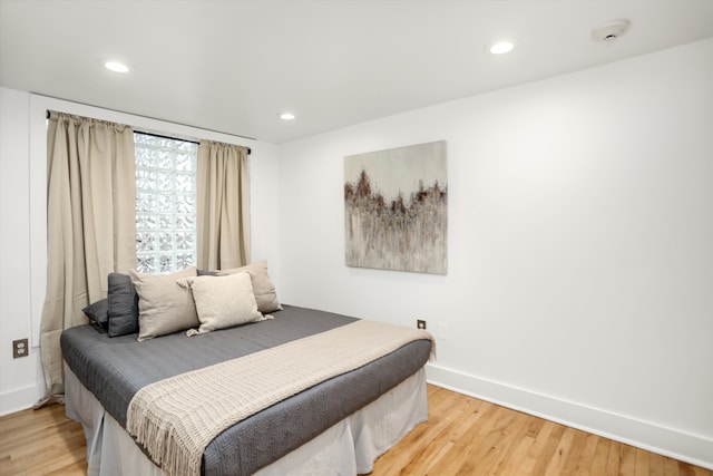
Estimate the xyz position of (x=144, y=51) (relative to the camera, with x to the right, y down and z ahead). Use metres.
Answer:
(-1.24, -1.09, 2.10)

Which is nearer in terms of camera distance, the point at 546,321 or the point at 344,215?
the point at 546,321

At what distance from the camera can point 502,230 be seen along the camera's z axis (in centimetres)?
275

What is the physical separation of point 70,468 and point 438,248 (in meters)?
2.81

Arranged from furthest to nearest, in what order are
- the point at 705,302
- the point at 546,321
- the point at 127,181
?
the point at 127,181 > the point at 546,321 > the point at 705,302

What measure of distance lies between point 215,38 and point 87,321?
246 cm

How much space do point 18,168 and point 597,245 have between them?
163 inches

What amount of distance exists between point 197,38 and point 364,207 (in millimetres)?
2009

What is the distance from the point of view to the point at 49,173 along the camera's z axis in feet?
9.14

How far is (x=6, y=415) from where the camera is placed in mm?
2590

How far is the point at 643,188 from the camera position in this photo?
221cm

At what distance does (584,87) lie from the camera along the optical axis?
2.38 metres

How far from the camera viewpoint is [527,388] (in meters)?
2.65

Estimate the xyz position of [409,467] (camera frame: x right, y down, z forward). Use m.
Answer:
(0.30, 1.29, 2.02)

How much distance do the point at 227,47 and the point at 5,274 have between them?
92.0 inches

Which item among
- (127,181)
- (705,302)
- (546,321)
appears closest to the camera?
(705,302)

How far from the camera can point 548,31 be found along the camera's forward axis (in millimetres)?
1922

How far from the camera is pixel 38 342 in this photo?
2744mm

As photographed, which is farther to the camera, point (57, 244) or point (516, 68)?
point (57, 244)

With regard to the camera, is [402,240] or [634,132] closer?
[634,132]

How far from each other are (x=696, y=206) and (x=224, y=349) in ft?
9.60

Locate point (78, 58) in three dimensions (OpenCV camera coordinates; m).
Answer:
(-1.69, -1.09, 2.17)

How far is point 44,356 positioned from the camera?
8.96 ft
